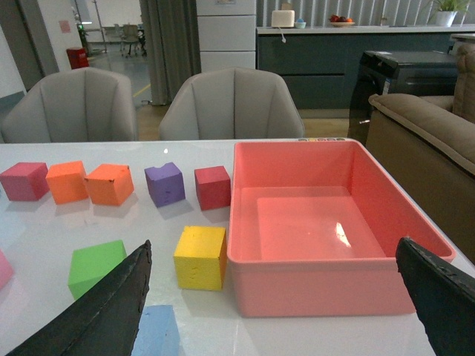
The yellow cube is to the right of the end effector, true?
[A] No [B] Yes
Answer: [A] No
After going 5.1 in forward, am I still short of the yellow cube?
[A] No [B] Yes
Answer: [B] Yes
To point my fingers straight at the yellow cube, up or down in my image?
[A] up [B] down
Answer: [B] down
